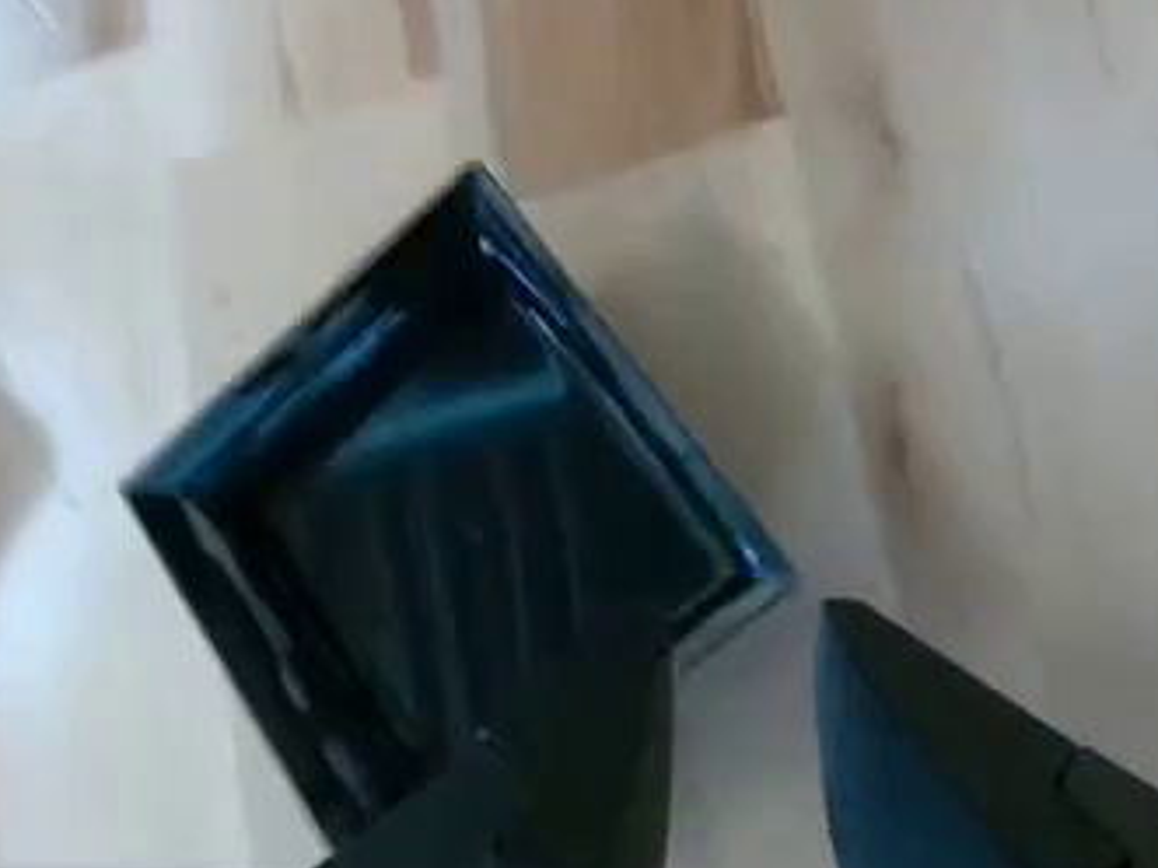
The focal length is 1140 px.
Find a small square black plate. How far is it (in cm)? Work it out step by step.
Position in the image: (449, 488)
Opposite edges: (234, 680), (639, 370)
Apparent span = √((639 - 234)² + (680 - 370)²) = 510 px
Actual span ≈ 6.1 cm
Depth = focal length · actual span / apparent span = 1140 · 6.1 / 510 = 13.6 cm
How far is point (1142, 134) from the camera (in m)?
0.125
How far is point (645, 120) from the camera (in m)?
0.144
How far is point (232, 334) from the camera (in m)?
0.161
